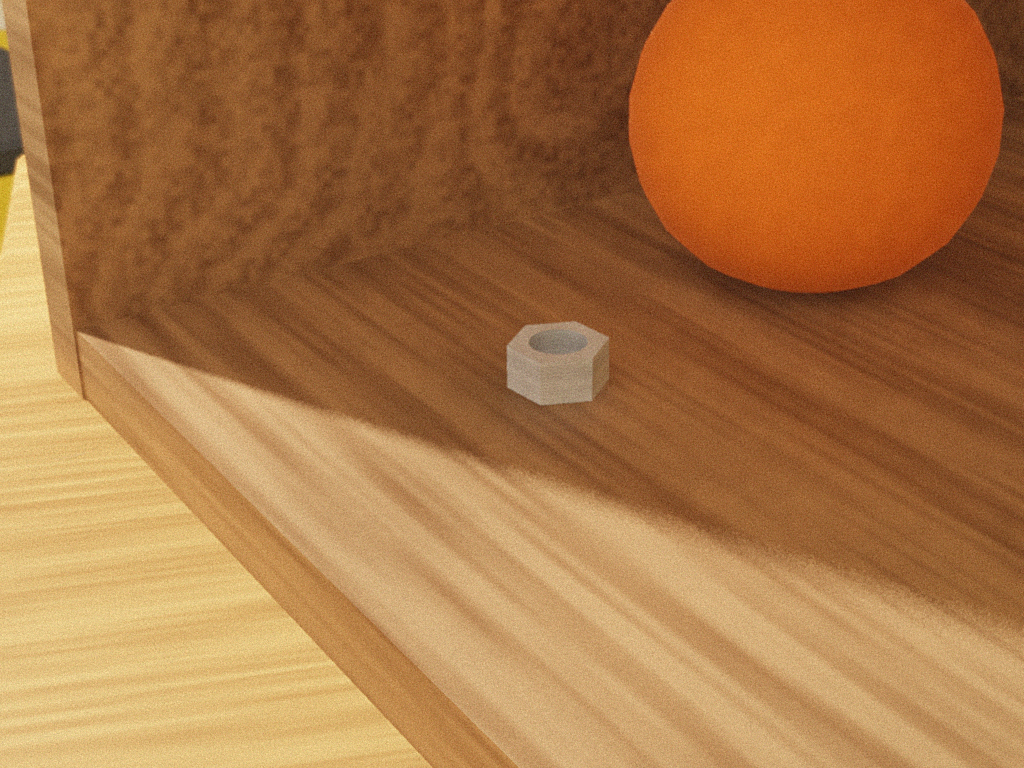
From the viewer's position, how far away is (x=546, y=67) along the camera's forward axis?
373 mm

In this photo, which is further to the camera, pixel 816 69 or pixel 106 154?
pixel 106 154

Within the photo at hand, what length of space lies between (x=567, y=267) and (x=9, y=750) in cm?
16.1

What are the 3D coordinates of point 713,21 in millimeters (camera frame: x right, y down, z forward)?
(37, -66, 315)

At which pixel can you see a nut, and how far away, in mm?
(558,363), 299 mm

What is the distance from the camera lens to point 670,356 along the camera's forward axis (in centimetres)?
32.0

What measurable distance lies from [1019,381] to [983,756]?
4.30 inches

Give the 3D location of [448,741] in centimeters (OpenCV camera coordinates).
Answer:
(-0.9, 4.8, 23.1)

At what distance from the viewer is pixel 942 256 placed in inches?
14.20

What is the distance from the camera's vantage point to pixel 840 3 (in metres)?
0.31

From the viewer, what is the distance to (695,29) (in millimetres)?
317

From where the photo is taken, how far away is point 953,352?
319 mm

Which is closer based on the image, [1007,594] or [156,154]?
[1007,594]

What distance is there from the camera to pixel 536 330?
1.019 ft

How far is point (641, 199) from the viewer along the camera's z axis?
0.40 metres

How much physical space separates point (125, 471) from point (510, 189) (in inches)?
4.42

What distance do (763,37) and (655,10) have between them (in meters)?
0.08

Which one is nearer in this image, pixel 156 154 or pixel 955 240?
pixel 156 154
